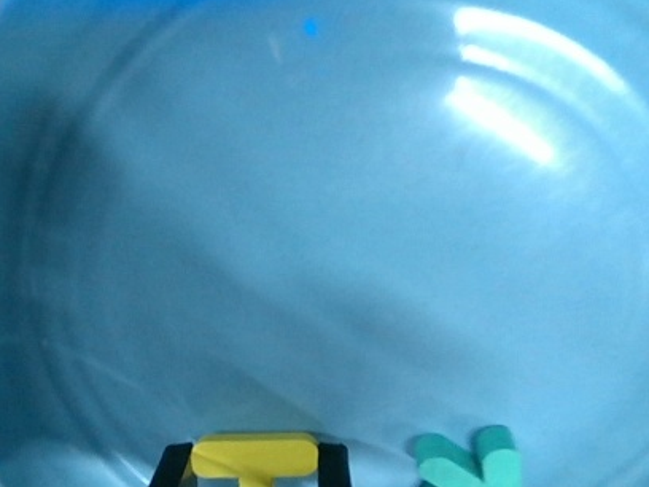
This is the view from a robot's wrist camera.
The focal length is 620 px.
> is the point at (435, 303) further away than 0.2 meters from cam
No.
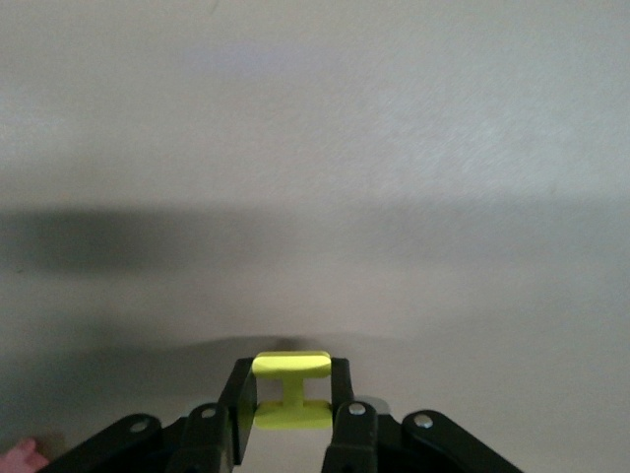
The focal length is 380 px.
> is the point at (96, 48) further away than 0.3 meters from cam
No.
